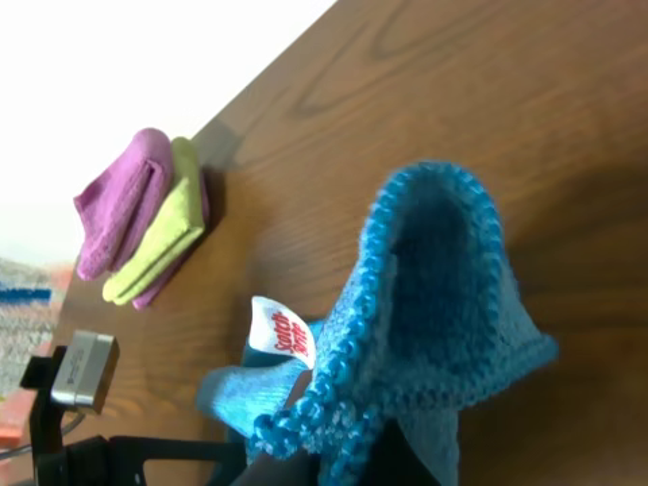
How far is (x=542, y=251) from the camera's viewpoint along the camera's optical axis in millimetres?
179

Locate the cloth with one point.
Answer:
(442, 297)

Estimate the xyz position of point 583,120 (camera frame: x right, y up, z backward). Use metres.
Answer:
(0.111, 0.052, -0.184)

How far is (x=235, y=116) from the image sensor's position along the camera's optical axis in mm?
497

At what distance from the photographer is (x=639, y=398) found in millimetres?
140

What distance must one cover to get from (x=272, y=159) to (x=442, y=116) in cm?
18.1

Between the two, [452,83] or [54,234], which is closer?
[452,83]

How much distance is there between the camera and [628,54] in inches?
7.05

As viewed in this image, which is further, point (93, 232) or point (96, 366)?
point (93, 232)

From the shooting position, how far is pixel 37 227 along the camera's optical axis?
968mm

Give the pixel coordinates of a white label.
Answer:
(278, 331)

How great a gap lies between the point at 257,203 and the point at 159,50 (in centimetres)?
26.9

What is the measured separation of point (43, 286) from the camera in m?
1.055

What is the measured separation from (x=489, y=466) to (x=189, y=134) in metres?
0.587

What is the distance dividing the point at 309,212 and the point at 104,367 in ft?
0.532

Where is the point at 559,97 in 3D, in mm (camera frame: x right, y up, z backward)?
(107, 66, -197)

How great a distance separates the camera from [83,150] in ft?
2.300

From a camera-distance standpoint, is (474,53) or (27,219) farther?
(27,219)

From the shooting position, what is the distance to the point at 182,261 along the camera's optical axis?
46.6 cm
